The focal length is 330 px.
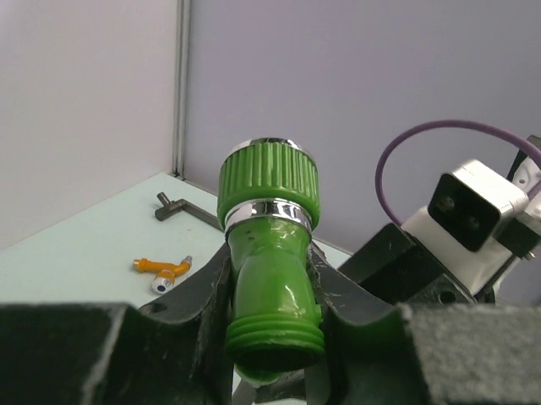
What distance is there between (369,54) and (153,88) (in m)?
0.526

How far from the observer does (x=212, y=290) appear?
0.087 m

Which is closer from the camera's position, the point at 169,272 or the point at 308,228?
the point at 308,228

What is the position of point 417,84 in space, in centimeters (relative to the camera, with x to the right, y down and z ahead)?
(29.8, -25.0, 68.1)

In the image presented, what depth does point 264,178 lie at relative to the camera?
0.352 feet

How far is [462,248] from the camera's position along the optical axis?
0.631ft

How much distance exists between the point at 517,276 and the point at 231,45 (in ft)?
2.858

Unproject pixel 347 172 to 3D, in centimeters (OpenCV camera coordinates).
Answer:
(18.6, -8.1, 82.4)

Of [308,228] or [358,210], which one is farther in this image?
[358,210]

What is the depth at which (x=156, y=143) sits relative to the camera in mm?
926

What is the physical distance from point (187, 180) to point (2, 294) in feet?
1.873

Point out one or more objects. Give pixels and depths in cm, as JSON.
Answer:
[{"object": "orange faucet", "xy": [162, 271], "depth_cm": 63.4}, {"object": "clamped green faucet", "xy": [269, 190], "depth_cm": 10.6}]

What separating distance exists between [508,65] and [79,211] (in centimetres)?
94.6

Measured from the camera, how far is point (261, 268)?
3.45 inches

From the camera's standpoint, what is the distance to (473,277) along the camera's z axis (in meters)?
0.193

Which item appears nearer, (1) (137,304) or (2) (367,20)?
(1) (137,304)

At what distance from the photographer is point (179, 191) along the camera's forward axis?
3.030 feet

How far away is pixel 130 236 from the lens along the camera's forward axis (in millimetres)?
734
